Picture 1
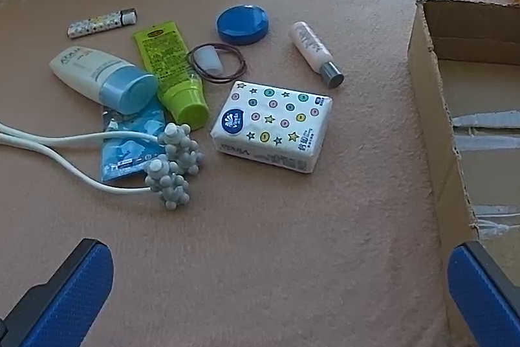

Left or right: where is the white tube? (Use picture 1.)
left
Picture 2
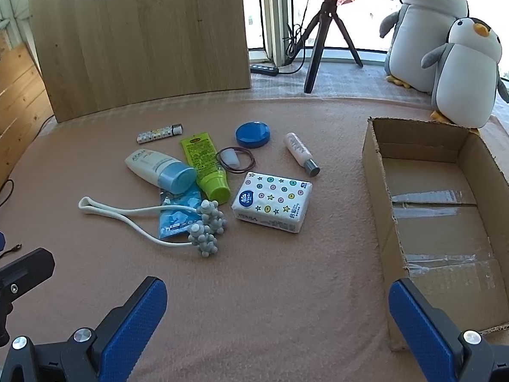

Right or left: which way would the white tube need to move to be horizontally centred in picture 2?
right
